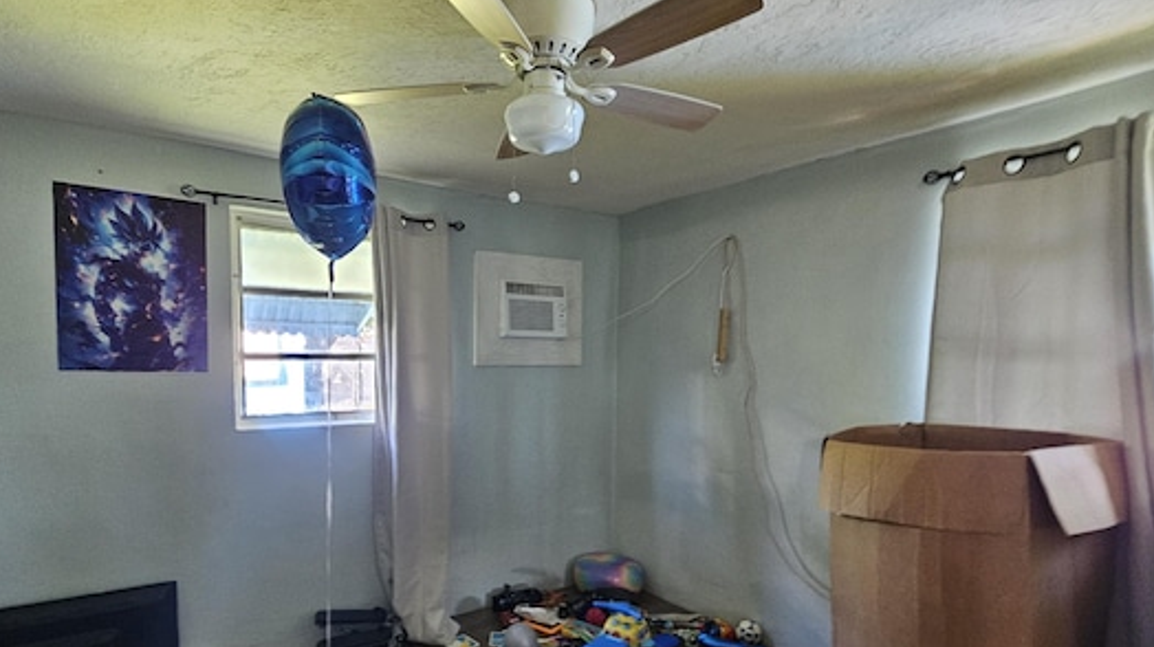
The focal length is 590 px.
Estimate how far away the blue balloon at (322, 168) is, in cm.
136.8
